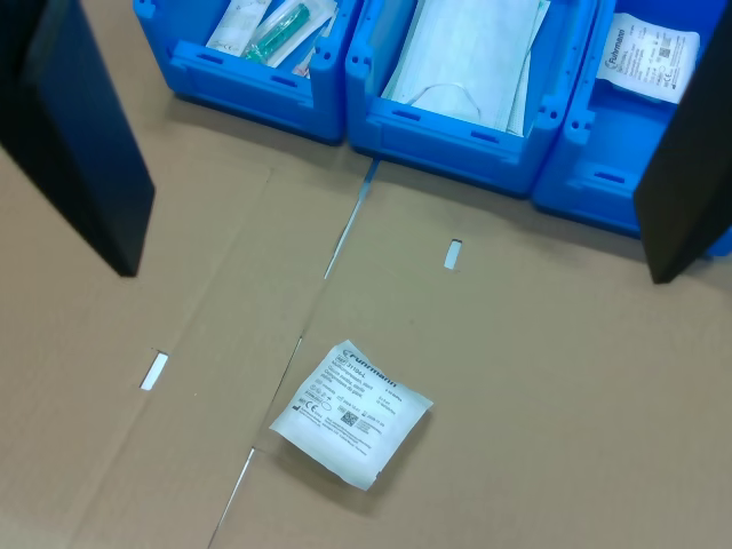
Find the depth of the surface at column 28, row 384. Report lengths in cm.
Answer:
45 cm
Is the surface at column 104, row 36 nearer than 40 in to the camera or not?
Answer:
Yep
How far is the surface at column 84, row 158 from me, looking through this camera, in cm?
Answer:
9 cm
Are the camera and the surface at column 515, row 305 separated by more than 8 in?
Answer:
Yep
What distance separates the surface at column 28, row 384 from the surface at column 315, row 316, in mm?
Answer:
187 mm
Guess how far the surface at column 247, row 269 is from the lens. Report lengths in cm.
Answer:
51 cm
